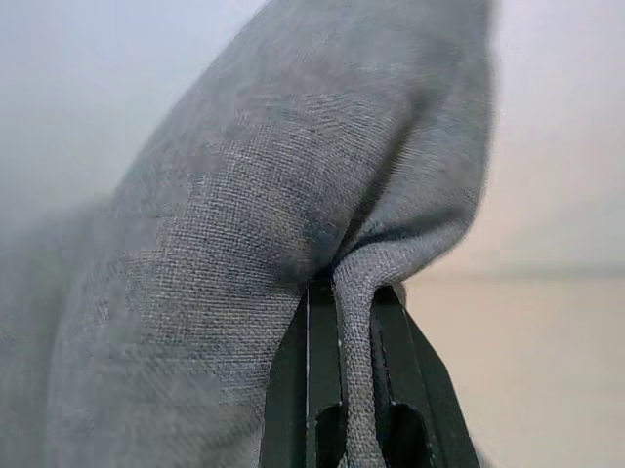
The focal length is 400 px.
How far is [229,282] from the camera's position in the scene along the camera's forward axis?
0.084 metres

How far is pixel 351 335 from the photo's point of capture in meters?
0.081

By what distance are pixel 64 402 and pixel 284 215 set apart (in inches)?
2.66

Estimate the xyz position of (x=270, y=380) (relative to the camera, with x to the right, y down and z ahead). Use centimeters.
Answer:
(-0.8, 2.8, 7.2)

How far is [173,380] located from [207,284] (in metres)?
0.021

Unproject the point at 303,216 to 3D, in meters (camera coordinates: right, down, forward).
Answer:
(-0.002, -0.003, 0.092)

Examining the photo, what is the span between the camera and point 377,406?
7.3 cm

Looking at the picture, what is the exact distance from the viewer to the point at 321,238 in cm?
9.6

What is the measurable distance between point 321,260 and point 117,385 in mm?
52

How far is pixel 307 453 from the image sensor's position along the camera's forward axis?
0.208 feet

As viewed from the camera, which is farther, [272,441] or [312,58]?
[312,58]

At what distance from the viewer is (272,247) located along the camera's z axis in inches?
3.50

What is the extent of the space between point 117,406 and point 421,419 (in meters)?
0.061

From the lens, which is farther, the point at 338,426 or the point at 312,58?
the point at 312,58

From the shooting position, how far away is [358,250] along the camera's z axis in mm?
97

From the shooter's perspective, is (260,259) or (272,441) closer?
(272,441)

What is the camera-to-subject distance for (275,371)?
0.241 ft

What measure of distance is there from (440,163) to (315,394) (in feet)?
0.249

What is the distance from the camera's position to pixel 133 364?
0.082 m

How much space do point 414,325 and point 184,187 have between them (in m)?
0.058

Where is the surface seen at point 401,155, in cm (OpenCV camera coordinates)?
(2.5, -2.0, 11.0)
